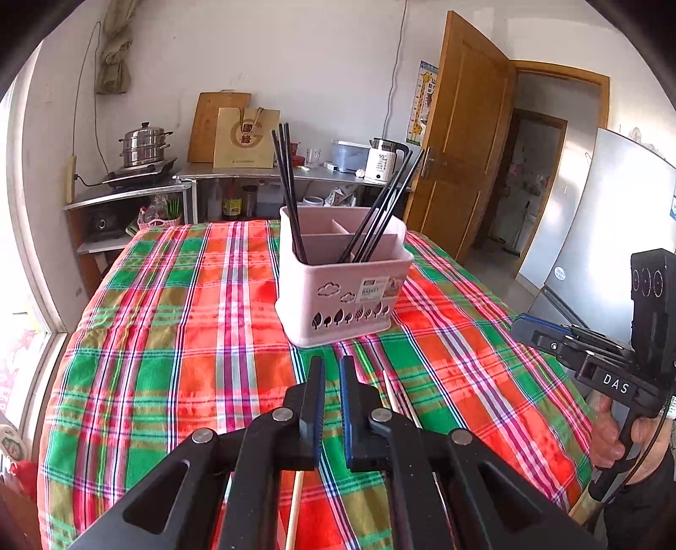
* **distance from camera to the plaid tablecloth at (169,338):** 260 mm.
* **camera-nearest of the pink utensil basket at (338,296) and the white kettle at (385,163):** The pink utensil basket.
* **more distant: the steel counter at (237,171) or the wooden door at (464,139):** The wooden door.
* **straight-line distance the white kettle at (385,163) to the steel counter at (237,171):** 714 mm.
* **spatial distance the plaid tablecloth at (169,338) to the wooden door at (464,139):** 1695 mm.
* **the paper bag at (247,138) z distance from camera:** 1039 mm.
